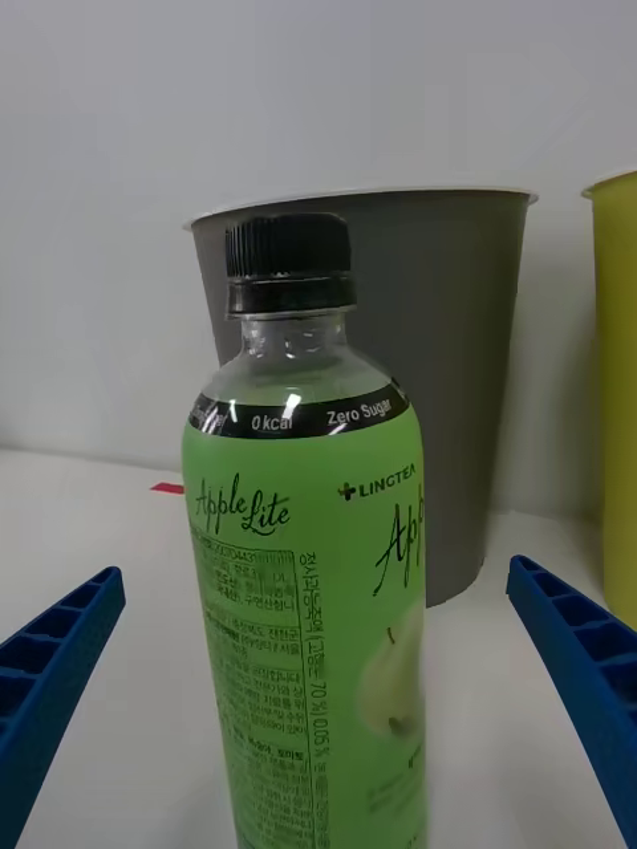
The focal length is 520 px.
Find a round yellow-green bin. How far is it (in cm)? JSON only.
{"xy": [613, 204], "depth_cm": 22.7}
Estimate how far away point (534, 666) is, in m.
0.257
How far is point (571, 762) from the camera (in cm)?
20.7
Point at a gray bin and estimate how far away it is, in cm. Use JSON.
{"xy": [437, 293], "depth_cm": 24.3}
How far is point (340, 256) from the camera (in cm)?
11.8
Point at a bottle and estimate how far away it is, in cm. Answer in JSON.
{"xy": [304, 484], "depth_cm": 10.8}
